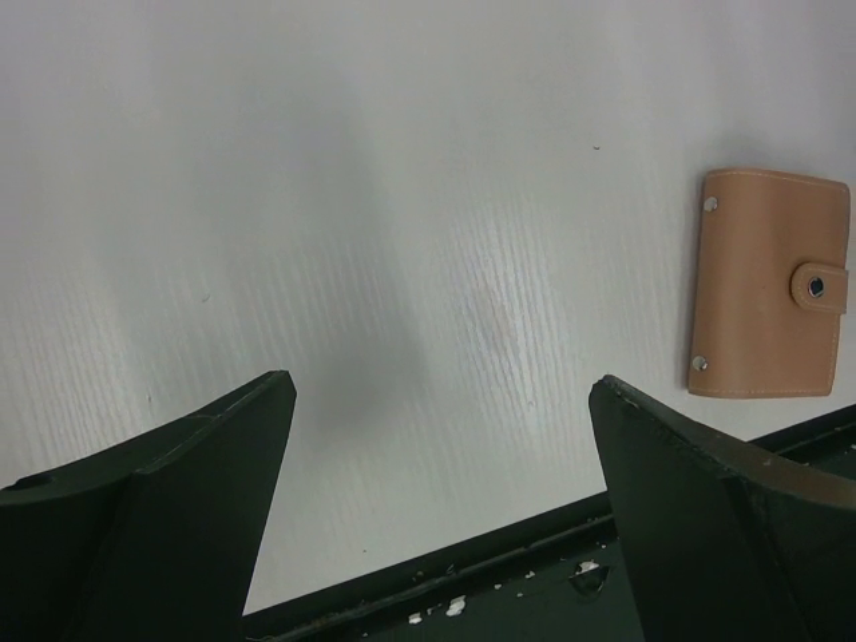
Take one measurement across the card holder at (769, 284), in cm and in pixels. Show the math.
Real size: about 10.4 cm
Edges: (762, 397), (780, 171)
Apparent size = sqrt((780 - 762)^2 + (397 - 171)^2) = 227 px
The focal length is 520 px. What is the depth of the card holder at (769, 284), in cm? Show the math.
Depth = focal length * real size / apparent size = 520 * 10.4 / 227 = 23.8 cm
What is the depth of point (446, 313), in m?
0.220
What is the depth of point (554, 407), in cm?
23.5
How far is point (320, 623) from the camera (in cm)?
21.5
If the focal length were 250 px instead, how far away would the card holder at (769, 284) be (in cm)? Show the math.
Depth = focal length * real size / apparent size = 250 * 10.4 / 227 = 11.5 cm
